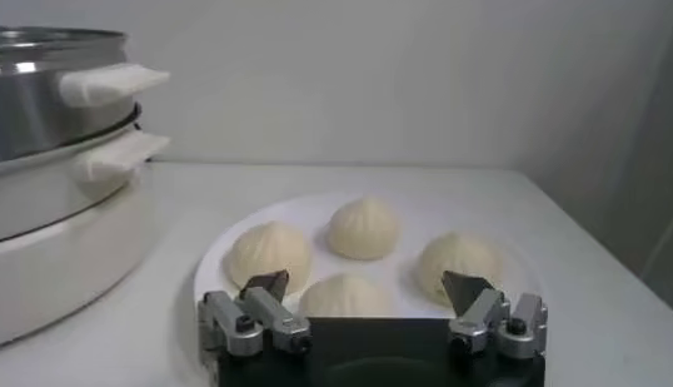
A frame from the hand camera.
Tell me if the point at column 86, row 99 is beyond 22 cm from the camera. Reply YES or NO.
YES
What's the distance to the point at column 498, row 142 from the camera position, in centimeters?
Roughly 62.1 cm
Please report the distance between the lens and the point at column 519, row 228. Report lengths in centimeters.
Roughly 49.2 cm
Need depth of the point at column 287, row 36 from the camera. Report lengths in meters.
Roughly 0.577 m
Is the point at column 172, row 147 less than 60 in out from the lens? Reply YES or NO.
YES
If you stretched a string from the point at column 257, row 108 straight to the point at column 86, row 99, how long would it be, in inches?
Roughly 13.3 in
